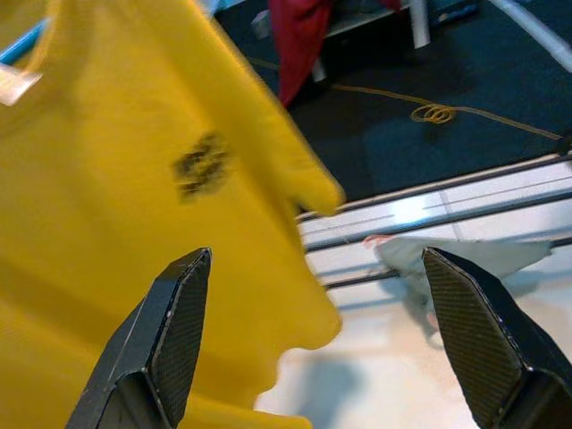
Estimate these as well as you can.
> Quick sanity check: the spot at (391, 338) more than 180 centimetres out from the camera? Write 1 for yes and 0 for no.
0
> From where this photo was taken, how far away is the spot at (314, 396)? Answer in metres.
0.847 metres
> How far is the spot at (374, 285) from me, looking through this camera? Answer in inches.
37.4 inches
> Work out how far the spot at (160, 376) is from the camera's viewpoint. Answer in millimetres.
72 millimetres
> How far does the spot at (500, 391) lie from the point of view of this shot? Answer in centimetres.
7.4 centimetres
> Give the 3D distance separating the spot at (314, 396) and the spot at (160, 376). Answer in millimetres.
879 millimetres
